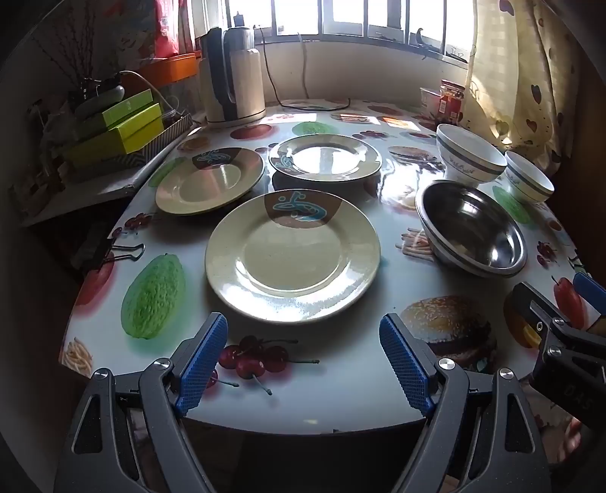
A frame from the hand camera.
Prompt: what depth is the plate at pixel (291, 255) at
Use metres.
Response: 0.198

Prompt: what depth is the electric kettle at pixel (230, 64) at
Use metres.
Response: 0.336

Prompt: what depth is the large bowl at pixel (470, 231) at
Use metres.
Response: 0.206

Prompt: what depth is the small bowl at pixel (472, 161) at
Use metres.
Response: 0.203

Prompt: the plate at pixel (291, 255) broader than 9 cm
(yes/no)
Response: yes

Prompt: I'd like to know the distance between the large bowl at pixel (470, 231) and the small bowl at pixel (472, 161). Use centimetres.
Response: 8.6

